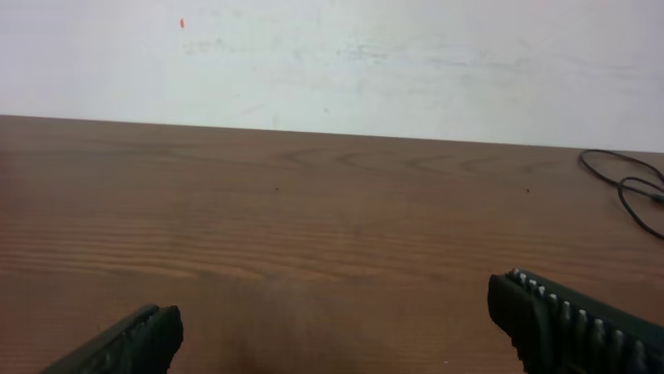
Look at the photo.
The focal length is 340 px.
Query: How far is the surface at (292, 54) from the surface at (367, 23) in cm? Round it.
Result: Roughly 13cm
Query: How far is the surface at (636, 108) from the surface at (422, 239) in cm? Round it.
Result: Roughly 55cm
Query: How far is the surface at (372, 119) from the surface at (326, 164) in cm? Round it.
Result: Roughly 15cm
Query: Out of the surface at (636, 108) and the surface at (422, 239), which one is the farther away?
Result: The surface at (636, 108)
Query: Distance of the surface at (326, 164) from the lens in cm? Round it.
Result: Roughly 52cm
